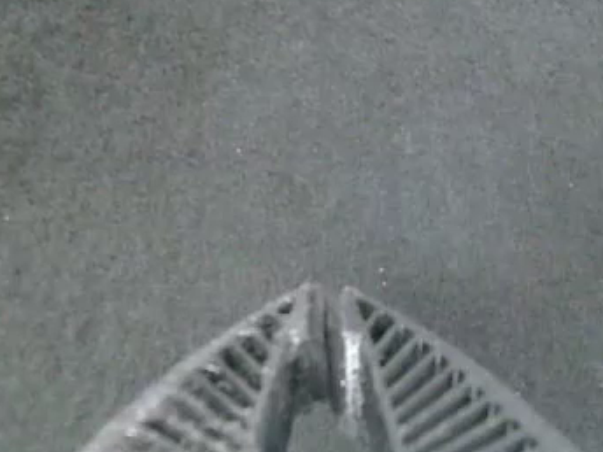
**How far is pixel x=523, y=127 from me, looking through this camera?**
186mm

**Say the depth of pixel x=447, y=177.**
179mm

**What's the depth to pixel x=360, y=41?**
187mm

**Measured from the camera, is pixel x=202, y=328 farther than pixel x=293, y=14?**
No

**i need the depth for pixel x=551, y=361**
169mm

**Measure pixel x=202, y=328 to pixel x=484, y=228, straight line.**
65mm

**How far from the camera would you say pixel x=484, y=228 is?**
177mm

